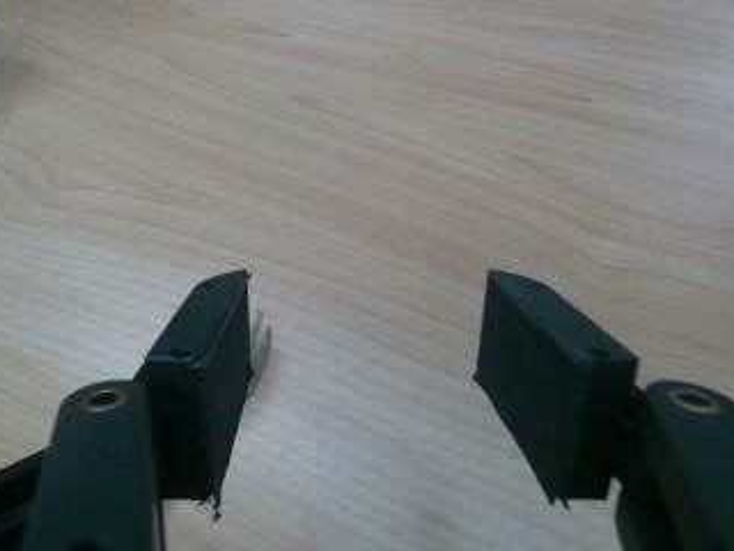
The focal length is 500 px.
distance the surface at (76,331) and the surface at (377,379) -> Estimated: 114 mm.
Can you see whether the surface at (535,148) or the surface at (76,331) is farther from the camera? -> The surface at (535,148).
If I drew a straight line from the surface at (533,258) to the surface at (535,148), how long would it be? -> That's roughly 66 mm.
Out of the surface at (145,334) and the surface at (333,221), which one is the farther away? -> The surface at (333,221) is further.
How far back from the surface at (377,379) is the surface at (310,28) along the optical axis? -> The surface at (310,28) sits 133 mm further back.
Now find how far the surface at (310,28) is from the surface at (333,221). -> The distance is about 160 mm.
